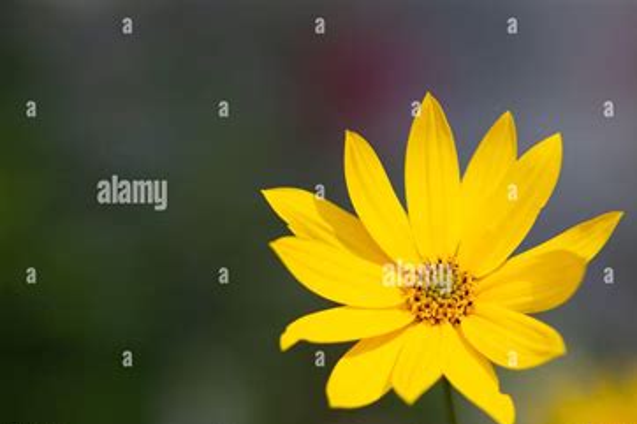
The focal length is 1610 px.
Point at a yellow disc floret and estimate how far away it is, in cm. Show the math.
Location: (440, 292)
Edges: (407, 307), (474, 280)
Size in pixels = sqrt((474 - 407)^2 + (307 - 280)^2) = 72 px
Real size ≈ 1.4 cm
Distance from the camera = focal length * real size / size in pixels = 1610 * 1.4 / 72 = 31.3 cm
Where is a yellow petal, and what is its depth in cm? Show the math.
Location: (433, 182)
Edges: (428, 94), (437, 255)
Size in pixels = sqrt((437 - 428)^2 + (255 - 94)^2) = 161 px
Real size ≈ 3.2 cm
Distance from the camera = focal length * real size / size in pixels = 1610 * 3.2 / 161 = 32.0 cm
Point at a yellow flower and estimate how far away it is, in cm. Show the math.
Location: (435, 266)
Edges: (280, 340), (622, 213)
Size in pixels = sqrt((622 - 280)^2 + (340 - 213)^2) = 365 px
Real size ≈ 7.0 cm
Distance from the camera = focal length * real size / size in pixels = 1610 * 7.0 / 365 = 30.9 cm
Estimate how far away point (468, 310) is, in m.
0.313
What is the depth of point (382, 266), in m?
0.316
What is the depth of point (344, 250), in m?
0.313
